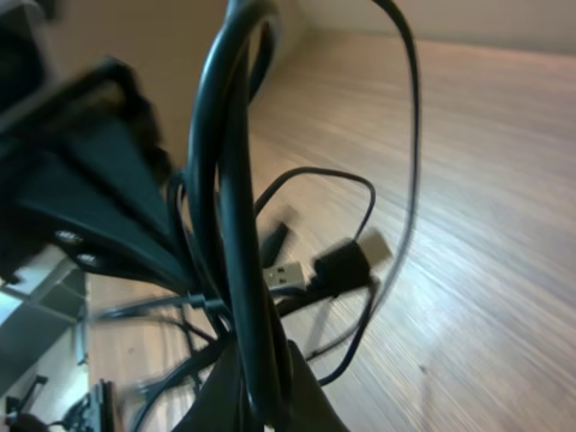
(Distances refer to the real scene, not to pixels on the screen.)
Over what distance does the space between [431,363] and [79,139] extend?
324 millimetres

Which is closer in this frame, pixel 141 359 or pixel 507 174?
pixel 507 174

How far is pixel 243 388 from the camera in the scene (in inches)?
2.90

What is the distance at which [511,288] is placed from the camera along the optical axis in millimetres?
338

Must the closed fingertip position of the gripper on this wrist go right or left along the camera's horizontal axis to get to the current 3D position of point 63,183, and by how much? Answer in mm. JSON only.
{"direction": "left", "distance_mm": 78}

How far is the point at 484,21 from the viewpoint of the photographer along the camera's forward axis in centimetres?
49.8

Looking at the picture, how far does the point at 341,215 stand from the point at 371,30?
1.321 ft

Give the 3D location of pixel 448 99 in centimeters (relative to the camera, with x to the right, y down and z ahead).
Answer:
(20.5, -15.0, 50.9)

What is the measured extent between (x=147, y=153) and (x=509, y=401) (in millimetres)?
307

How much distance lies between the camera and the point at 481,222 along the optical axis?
1.272ft

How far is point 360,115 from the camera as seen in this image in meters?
0.602

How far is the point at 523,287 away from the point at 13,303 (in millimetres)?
2834

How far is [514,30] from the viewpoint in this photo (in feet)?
1.559

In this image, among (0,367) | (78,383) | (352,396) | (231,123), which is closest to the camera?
(231,123)

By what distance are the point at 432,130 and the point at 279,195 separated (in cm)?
24.0

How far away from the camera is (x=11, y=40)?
4.55 inches

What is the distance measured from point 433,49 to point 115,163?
22.29 inches

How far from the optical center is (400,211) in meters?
0.454

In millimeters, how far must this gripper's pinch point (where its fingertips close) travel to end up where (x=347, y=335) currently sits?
330

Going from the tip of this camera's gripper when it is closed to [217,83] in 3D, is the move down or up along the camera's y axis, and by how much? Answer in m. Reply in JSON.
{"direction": "up", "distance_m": 0.057}

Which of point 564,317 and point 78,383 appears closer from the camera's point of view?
point 564,317

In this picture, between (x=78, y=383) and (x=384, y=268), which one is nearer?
(x=384, y=268)

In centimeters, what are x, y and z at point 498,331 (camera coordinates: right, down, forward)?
(17.1, 9.4, 32.6)

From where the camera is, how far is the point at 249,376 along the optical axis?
70mm

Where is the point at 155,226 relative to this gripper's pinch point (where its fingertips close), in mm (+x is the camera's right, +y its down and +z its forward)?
(-43, -31, 46)

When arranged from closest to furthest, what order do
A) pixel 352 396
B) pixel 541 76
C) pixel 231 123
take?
pixel 231 123, pixel 352 396, pixel 541 76

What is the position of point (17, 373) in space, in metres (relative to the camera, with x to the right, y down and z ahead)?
(-1.897, 1.107, 2.595)
